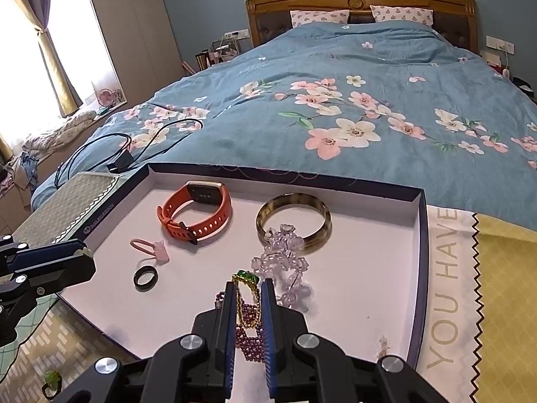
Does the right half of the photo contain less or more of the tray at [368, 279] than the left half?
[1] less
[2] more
2
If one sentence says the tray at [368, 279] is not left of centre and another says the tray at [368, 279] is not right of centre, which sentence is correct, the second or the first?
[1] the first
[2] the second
1
